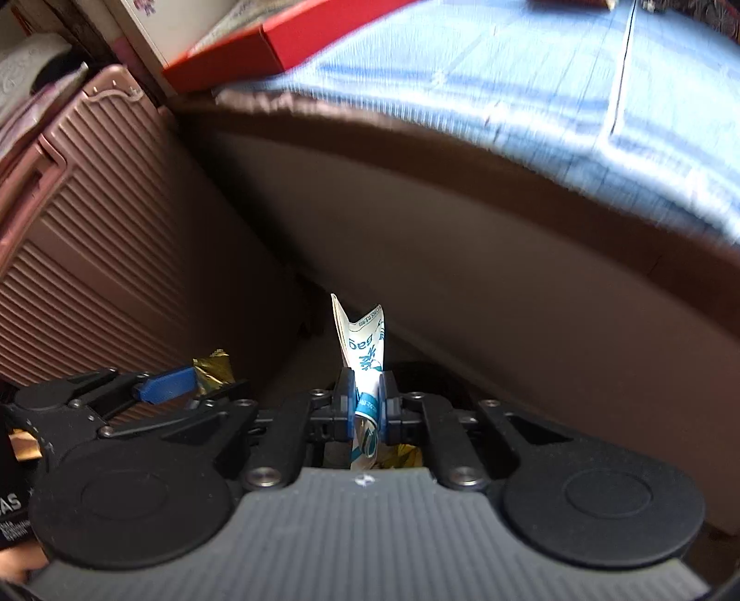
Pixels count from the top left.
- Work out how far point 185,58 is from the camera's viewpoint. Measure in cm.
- Looks like 28.6 cm.
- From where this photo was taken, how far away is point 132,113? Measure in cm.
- Roughly 33.7 cm from the viewpoint.
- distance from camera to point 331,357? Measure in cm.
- I'd say 87.2 cm.
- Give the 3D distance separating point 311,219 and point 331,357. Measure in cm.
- They're about 43.0 cm apart.
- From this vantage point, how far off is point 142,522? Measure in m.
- It's 0.037 m away.
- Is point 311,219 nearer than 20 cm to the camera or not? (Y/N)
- N
